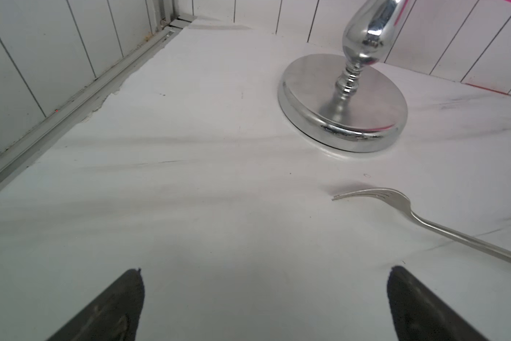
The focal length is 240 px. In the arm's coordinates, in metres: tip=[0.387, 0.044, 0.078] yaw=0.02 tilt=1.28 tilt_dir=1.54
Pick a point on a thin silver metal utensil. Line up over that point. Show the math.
Thin silver metal utensil: at (393, 197)
Spot straight below the gripper: (239, 323)
Gap right in the image ≈ 0.130 m
Gap up in the image ≈ 0.087 m
Image right, in the arm's axes = (cos(yaw), sin(yaw)) = (cos(0.02), sin(0.02)) = (1.000, 0.020)
Image up, in the arm's axes = (-sin(yaw), cos(yaw)) = (-0.020, 1.000)
Move = gap right · image right + gap up · image up = 0.130 · (1.000, 0.020) + 0.087 · (-0.020, 1.000) = (0.128, 0.090) m
New position = tip + move = (0.387, 0.044) + (0.128, 0.090) = (0.515, 0.134) m
Distance to move = √(0.128² + 0.090²) = 0.156 m
Lined up before the move (within 0.02 m)? 0.156 ≥ 0.02, so no
